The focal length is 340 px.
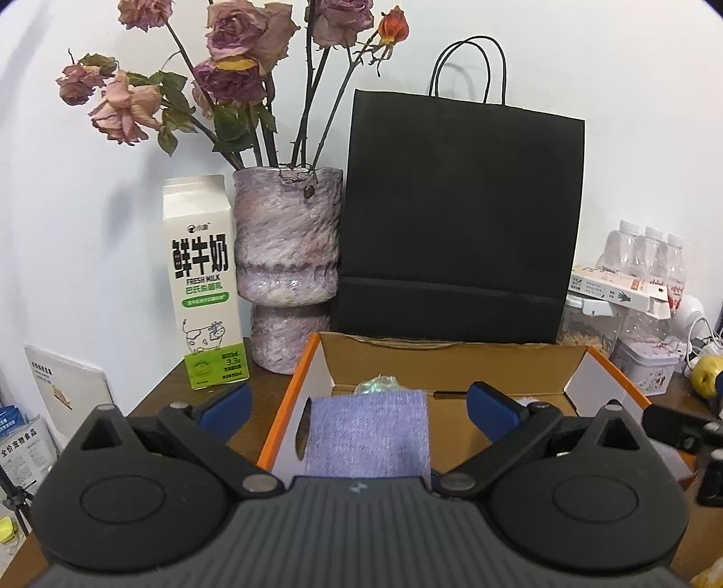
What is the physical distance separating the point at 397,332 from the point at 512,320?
12.9cm

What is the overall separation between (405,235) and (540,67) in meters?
0.338

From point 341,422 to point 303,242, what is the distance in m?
0.180

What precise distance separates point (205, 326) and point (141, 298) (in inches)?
11.59

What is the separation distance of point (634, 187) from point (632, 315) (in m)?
0.203

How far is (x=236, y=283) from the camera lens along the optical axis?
1.123ft

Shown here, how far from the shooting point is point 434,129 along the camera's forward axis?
0.301m

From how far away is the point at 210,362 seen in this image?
349mm

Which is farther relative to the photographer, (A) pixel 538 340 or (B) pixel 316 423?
(A) pixel 538 340

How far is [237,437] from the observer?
288mm

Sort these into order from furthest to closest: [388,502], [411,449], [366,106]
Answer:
1. [366,106]
2. [411,449]
3. [388,502]

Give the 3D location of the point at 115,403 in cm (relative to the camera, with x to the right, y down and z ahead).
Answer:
(-58.8, 24.2, 62.4)

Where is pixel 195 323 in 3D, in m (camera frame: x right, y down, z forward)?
(-0.175, 0.023, 0.328)

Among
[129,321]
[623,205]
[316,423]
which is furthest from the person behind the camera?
[129,321]

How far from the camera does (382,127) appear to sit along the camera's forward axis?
1.003ft

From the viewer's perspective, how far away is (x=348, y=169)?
32.1 cm

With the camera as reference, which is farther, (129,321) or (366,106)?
(129,321)

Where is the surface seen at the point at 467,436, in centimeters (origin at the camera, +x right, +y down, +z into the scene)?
(10.7, 13.3, 30.5)

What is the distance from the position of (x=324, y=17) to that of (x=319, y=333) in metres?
0.306

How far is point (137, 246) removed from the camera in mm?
485

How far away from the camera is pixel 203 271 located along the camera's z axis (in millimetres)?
316

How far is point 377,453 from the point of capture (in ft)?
0.760

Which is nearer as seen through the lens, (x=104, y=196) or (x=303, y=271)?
(x=303, y=271)
